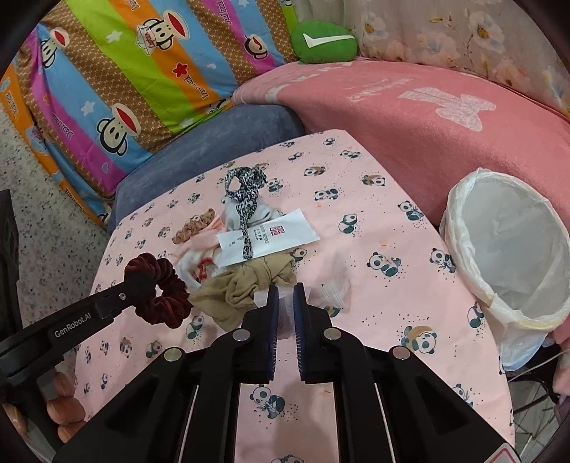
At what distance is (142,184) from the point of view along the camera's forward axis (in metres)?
0.58

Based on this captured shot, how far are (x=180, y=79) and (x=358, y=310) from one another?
997 millimetres

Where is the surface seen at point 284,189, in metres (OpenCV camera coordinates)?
(-0.003, -0.079, 0.340)

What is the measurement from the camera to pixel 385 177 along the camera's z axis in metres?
0.29

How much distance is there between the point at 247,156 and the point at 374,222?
32.4cm

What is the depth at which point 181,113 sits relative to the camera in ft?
2.48

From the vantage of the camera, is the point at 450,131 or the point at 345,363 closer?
the point at 345,363

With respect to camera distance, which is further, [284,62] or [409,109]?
[284,62]

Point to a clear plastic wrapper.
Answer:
[331,289]

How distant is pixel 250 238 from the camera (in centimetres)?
22.8

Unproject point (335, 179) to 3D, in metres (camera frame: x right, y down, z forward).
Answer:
(0.074, -0.091, 0.321)

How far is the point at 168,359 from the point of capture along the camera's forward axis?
6.1cm

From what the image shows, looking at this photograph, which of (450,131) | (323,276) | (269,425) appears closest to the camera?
(269,425)

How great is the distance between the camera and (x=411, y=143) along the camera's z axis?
1.178 ft

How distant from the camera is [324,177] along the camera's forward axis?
33.1 cm

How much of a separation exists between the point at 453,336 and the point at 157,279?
0.27 metres

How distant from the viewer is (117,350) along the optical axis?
0.24 meters

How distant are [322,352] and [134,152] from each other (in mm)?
1000
